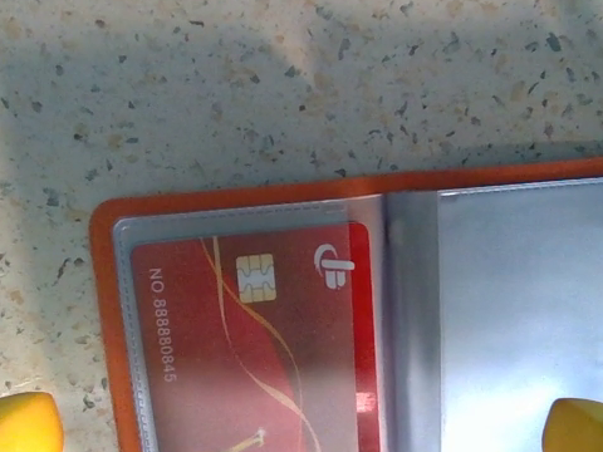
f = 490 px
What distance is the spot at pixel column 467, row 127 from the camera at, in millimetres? 126 mm
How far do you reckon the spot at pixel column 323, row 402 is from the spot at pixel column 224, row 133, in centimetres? 6.9 cm
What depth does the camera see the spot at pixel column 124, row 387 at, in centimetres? 11.8 cm
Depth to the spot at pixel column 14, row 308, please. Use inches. 4.5 in
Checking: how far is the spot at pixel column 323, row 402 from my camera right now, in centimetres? 11.8 cm
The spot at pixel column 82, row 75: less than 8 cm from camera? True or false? False
